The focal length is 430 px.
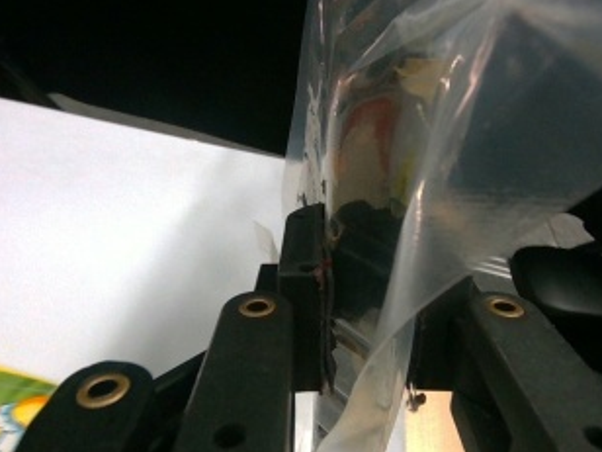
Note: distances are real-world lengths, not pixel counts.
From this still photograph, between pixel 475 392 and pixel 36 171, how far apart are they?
0.466m

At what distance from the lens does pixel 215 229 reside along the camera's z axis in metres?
0.400

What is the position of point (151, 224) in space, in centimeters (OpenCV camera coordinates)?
(-13.6, -0.2, 39.4)

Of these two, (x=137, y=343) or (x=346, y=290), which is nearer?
(x=346, y=290)

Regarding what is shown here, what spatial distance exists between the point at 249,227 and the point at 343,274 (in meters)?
0.324

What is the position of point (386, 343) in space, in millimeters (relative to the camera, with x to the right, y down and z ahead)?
(17, 23, 81)

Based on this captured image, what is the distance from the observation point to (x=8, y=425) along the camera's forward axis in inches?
9.18

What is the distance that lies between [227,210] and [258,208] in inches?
1.23

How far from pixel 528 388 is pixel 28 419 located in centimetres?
27.1

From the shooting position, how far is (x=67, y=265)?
0.345m

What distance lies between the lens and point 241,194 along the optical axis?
17.49 inches

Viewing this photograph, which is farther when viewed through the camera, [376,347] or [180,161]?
[180,161]

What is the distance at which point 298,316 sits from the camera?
3.20 inches

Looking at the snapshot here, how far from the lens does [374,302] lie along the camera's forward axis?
0.282 feet

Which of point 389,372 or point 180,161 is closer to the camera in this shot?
point 389,372

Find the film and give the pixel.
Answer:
(450, 139)

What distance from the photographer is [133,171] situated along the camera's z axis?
448 mm

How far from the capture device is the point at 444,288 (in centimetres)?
7.8
